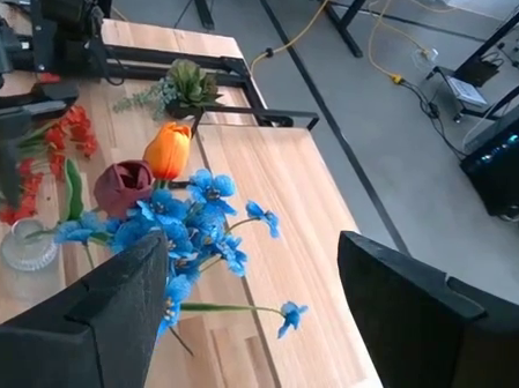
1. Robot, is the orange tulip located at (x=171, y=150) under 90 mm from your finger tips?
no
